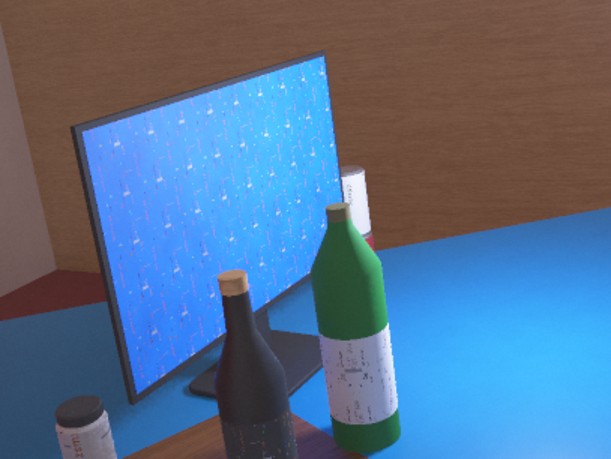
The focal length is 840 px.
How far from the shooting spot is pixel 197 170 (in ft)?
3.743

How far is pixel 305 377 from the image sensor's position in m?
1.253

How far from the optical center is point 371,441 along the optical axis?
105.3 centimetres

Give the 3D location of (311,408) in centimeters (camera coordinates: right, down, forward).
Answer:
(0.8, 25.1, 118.1)

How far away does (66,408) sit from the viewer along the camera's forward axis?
1.002m

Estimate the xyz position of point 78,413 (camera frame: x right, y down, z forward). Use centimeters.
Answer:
(-26.7, 21.7, 98.7)

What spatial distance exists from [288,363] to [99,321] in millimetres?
477

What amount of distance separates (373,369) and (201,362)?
1.407 feet

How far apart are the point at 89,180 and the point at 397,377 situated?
54.1cm

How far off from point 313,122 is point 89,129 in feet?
1.639

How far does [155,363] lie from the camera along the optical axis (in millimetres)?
1087

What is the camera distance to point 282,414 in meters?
0.877

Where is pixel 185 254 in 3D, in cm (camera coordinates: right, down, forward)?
(-16.2, 3.3, 112.8)

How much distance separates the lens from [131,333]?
104.6 cm

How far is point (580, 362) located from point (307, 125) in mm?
555

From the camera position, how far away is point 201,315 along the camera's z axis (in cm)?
116.4

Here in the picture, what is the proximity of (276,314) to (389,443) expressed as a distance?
0.499m

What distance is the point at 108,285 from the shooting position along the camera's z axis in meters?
1.010
